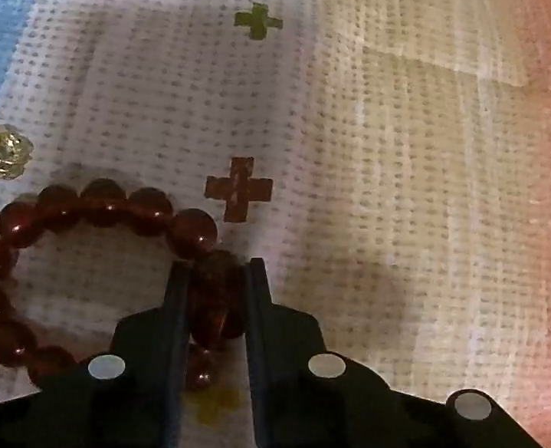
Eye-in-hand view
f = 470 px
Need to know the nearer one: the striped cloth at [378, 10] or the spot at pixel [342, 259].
the spot at pixel [342, 259]

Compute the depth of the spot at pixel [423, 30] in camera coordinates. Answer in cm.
16.4 cm

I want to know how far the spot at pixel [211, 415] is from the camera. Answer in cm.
11.6 cm

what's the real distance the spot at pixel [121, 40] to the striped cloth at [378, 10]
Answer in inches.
3.7 in

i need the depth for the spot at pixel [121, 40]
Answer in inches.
5.5 in

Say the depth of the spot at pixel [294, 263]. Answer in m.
0.131 m

